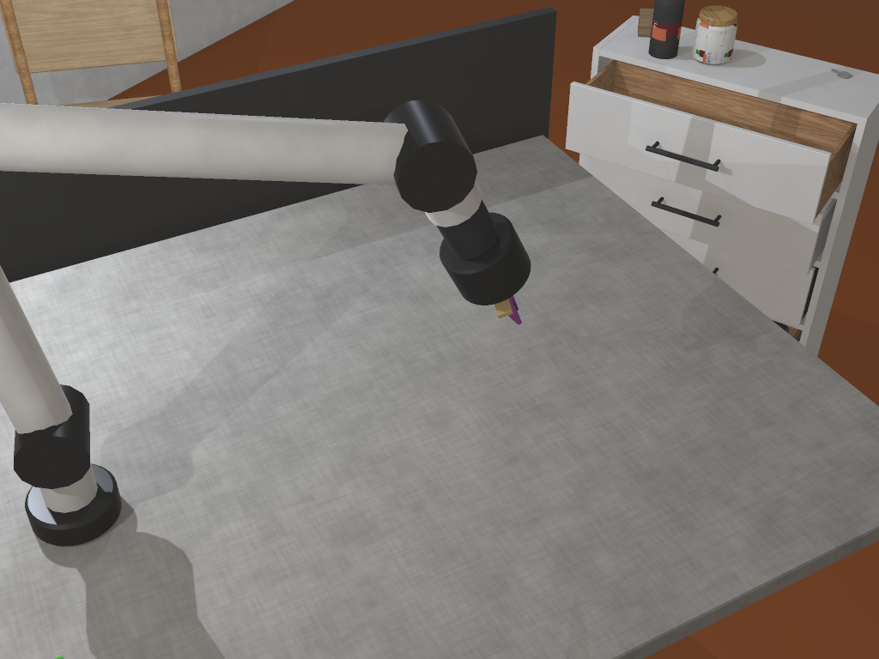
Which of these is closer to the viewer: the spot at (421, 393) or the spot at (608, 68)? spot at (421, 393)
What's the distance from my viewpoint to the spot at (83, 629)? I need it in meters. Number only. 1.12
What distance is the spot at (634, 554) from the camera at? I need it in meters. Number only. 1.20
Where along the depth axis is the spot at (90, 499), counting from the camera? I need it in meters. Number only. 1.21
